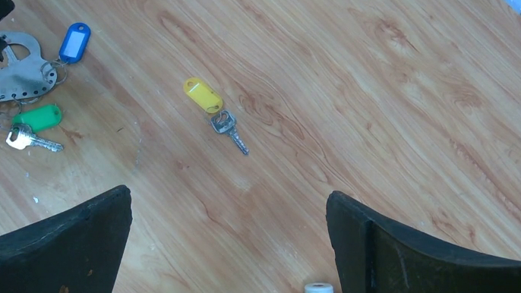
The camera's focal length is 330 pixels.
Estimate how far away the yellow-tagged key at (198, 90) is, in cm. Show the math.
Physical size ~ 5.0 cm
Edge pixels: (186, 80), (220, 110)
Size in the image = sqrt((220 - 186)**2 + (110 - 80)**2) = 45 px
Depth = focal length * physical size / size in the image = 330 * 5.0 / 45 = 36.7 cm
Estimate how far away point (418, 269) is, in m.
0.07
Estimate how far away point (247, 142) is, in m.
0.34
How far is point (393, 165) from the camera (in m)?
0.36
